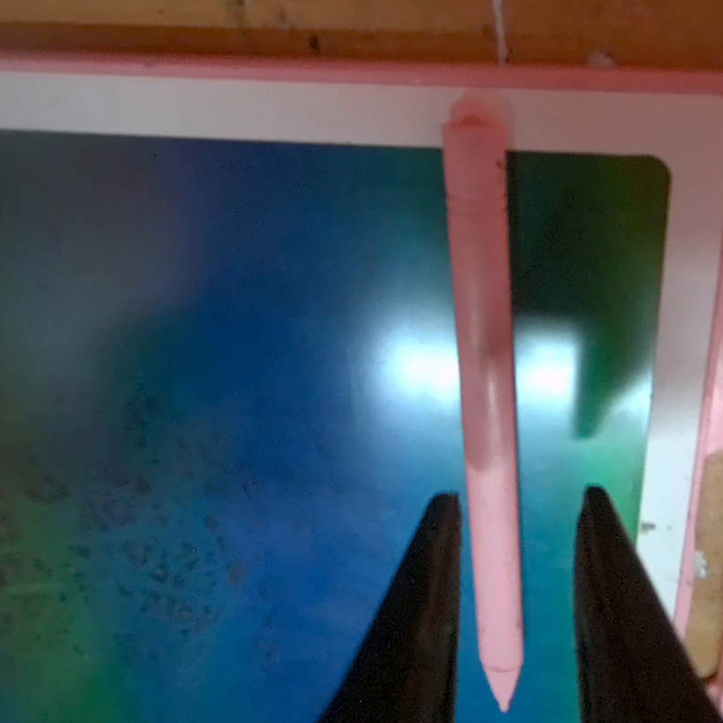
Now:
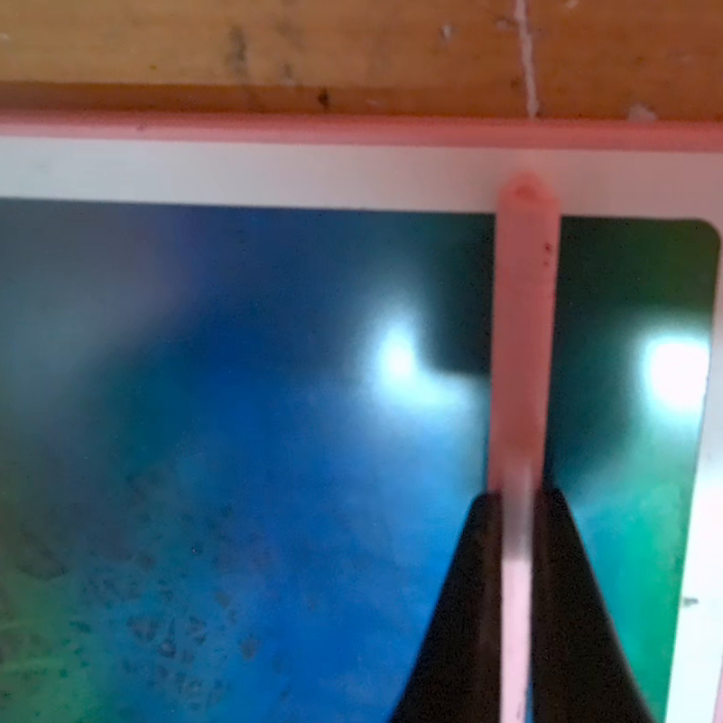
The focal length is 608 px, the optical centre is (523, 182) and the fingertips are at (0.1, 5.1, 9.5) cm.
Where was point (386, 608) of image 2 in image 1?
[364, 534]
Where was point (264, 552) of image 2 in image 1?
[252, 478]
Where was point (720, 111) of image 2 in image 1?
[670, 58]
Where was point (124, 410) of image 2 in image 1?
[125, 337]
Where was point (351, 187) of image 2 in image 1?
[335, 123]
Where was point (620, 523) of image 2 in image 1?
[583, 447]
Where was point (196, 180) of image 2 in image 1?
[194, 115]
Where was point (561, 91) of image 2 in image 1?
[528, 38]
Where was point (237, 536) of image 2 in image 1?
[228, 462]
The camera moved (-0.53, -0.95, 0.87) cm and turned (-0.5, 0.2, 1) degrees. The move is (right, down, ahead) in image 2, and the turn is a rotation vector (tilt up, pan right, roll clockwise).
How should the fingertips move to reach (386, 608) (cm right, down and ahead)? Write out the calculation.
In image 1: (364, 534)
Lens distortion: small
Corrected for the turn = (364, 534) rotated by (0.5, -0.2, -1) degrees = (369, 530)
Disparity in y = 530 - 608 = -78 px
Pixels from centre = 530 - 182 = 348 px
Depth = (focal length * move down - pixels from centre * move ahead) / disparity = (608 * (-0.95) - 348 * 0.87) / (-78) = (-577.6 - 302.76) / (-78) = -880.36 / (-78) = 11.3 cm
Right of the camera ~ -2.5 cm
Down from the camera ~ 7.4 cm
From the fingertips = (right, down, depth) - fingertips = (-2.5, 7.4, 11.3) - (0.1, 5.1, 9.5) = (-2.6, 2.3, 1.8) cm
Would the fingertips close on that exact spot? no
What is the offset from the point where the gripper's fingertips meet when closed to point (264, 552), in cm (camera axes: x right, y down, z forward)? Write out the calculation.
In image 1: (252, 478)
Lens distortion: small
Corrected for the turn = (252, 478) rotated by (0.5, -0.2, -1) degrees = (256, 477)
Disparity in y = 477 - 552 = -75 px
Pixels from centre = 477 - 182 = 295 px
Depth = (focal length * move down - pixels from centre * move ahead) / disparity = (608 * (-0.95) - 295 * 0.87) / (-75) = (-577.6 - 256.65) / (-75) = -834.25 / (-75) = 11.1 cm
Right of the camera ~ -4.7 cm
Down from the camera ~ 6.3 cm
From the fingertips = (right, down, depth) - fingertips = (-4.7, 6.3, 11.1) - (0.1, 5.1, 9.5) = (-4.8, 1.2, 1.6) cm
Would the fingertips close on that exact spot? no
